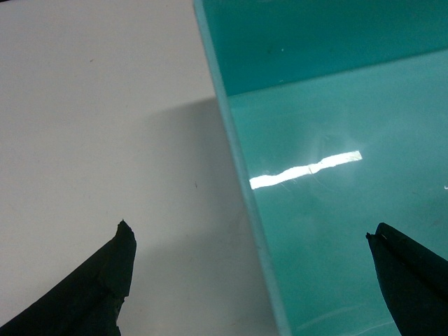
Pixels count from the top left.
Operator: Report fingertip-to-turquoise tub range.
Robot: 17 cm.
